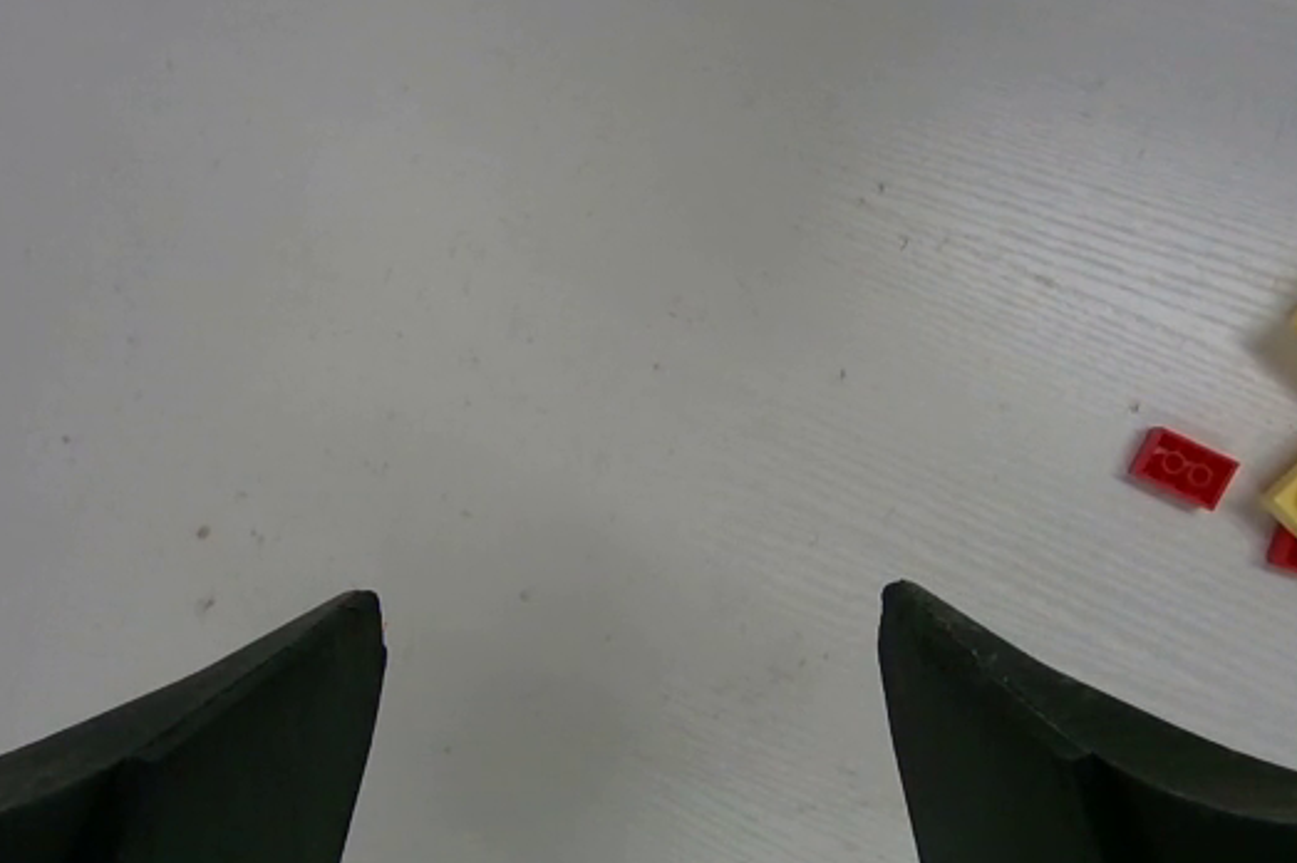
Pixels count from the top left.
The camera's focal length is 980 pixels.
Is the small red plate seen at <1184, 464> too wide for fingers limited to a 30 mm opening? (yes/no) no
Must the small red plate seen at <1184, 464> go left or right to be in the horizontal centre of the picture? left
